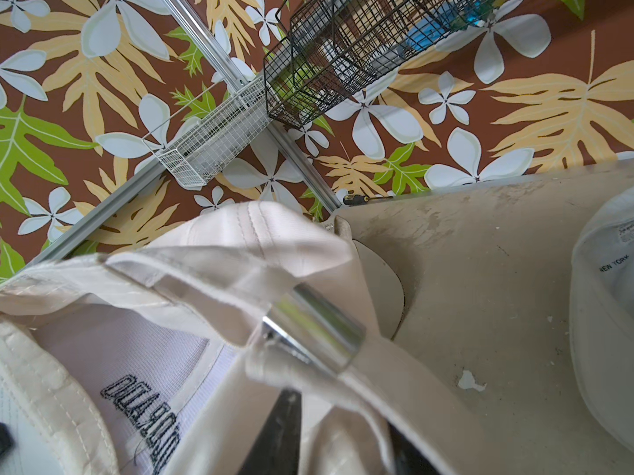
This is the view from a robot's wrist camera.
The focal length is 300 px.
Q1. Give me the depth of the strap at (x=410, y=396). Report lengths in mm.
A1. 70 mm.

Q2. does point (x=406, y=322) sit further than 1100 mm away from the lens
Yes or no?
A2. No.

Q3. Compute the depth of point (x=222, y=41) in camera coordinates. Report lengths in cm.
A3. 74.0 cm.

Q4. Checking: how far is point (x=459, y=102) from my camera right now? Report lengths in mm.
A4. 489 mm.

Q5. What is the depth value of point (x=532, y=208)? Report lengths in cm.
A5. 42.7 cm.

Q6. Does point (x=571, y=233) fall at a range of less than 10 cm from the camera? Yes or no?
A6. No.

